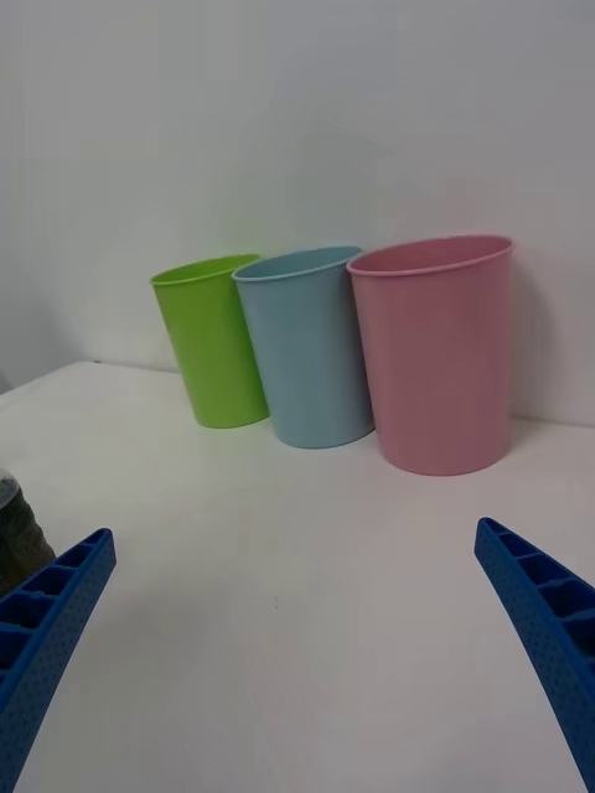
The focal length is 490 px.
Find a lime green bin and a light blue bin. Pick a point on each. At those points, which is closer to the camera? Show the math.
Lime green bin: at (211, 341), depth: about 64.3 cm
Light blue bin: at (311, 348), depth: about 54.5 cm
Compare the depths: 54.5 < 64.3
Answer: light blue bin
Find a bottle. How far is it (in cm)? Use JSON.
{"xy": [19, 533], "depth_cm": 40.6}
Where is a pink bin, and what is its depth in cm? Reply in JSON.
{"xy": [439, 353], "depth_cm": 45.3}
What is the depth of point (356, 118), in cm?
55.9
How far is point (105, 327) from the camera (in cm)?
104.7
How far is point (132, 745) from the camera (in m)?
0.316
